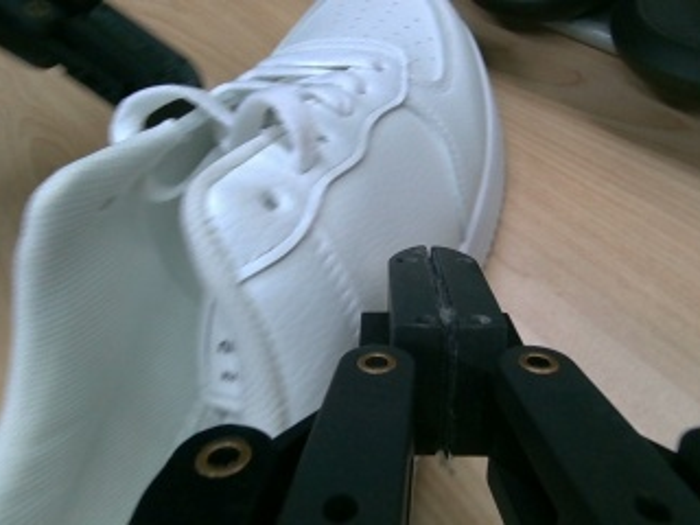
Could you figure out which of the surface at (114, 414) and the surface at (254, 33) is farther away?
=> The surface at (254, 33), I'd say.
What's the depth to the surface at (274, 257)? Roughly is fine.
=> Close to 106 mm.
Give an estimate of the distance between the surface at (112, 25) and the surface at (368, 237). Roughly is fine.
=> roughly 129 mm
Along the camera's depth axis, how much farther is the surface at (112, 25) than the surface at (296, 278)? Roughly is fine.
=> I'd say 69 mm.
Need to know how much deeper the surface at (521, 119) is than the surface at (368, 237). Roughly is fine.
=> My estimate is 84 mm.
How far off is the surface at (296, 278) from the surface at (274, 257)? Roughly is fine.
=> That's roughly 7 mm.
